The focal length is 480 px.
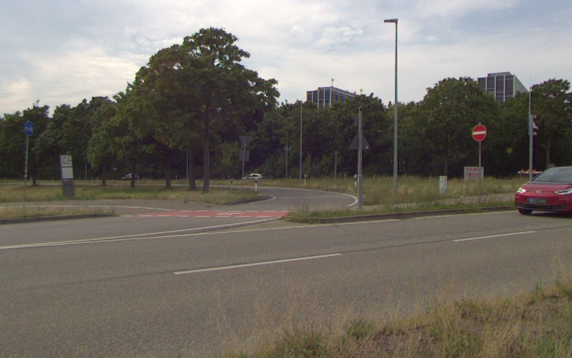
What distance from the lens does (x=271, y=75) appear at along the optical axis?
108 ft

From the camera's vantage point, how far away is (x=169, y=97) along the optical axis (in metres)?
30.0

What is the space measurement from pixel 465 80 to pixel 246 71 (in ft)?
124

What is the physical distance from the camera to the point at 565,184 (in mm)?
15836

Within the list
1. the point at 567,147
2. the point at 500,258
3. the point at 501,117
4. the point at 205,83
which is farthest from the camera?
the point at 567,147

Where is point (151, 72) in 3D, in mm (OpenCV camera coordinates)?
(-8768, -6632, 30392)

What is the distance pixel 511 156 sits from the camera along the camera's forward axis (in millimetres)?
64557

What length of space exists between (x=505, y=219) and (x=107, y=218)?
448 inches

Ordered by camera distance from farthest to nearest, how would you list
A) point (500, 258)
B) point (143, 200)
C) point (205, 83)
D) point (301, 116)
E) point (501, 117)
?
point (501, 117) > point (301, 116) > point (205, 83) > point (143, 200) > point (500, 258)

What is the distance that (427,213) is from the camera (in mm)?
15296

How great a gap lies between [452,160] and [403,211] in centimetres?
5759

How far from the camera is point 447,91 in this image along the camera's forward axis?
59.7 meters

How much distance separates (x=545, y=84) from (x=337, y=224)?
5346cm

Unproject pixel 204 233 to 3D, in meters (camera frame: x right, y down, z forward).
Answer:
(-1.79, 1.14, 10.51)

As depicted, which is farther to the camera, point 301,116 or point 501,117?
point 501,117

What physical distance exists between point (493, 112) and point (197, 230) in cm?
5482

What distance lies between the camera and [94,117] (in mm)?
59082

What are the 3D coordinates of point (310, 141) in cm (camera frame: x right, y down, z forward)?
(264, -410, 5461)

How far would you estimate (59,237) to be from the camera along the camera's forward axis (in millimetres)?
9922

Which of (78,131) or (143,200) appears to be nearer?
(143,200)

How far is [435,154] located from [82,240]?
7022cm

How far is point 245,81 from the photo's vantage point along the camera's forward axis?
29300 mm

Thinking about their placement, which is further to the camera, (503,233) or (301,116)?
(301,116)
